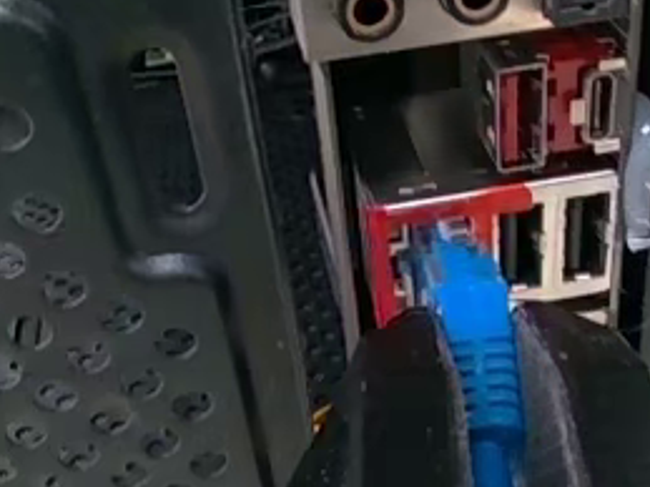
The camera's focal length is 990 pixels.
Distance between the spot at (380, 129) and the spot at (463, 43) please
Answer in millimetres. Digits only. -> 15
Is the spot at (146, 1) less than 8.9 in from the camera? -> yep
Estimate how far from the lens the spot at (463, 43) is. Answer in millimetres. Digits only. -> 125
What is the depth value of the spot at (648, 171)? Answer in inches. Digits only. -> 4.9
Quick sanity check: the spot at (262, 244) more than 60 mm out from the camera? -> yep
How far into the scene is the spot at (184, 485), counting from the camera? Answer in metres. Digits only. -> 0.140
